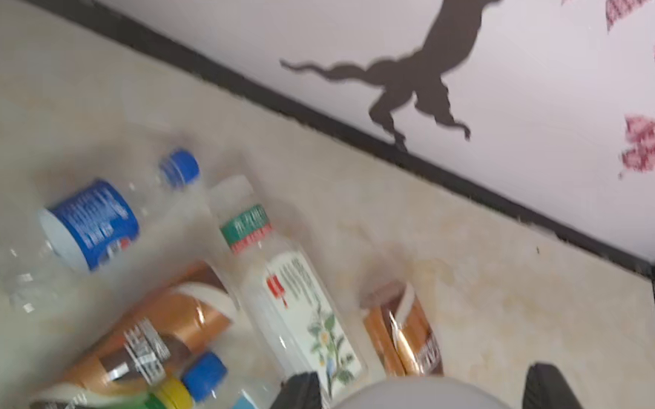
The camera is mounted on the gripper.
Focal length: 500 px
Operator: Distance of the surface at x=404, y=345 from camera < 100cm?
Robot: yes
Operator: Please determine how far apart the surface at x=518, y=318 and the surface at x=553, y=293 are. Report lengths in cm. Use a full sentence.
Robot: The Euclidean distance from the surface at x=518, y=318 to the surface at x=553, y=293 measures 8.3cm.
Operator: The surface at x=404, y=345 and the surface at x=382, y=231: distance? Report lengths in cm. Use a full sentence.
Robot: Measured in 3D, the distance from the surface at x=404, y=345 to the surface at x=382, y=231 is 13.3cm.
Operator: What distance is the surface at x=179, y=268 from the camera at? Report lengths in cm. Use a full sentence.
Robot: Measured from the camera, the surface at x=179, y=268 is 48.6cm away.
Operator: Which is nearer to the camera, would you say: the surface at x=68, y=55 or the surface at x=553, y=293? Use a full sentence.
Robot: Looking at the surface at x=68, y=55 and the surface at x=553, y=293, the camera sits closer to the surface at x=68, y=55.
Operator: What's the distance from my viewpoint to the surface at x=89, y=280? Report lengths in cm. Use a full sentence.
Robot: The picture puts the surface at x=89, y=280 at a depth of 45.5cm.
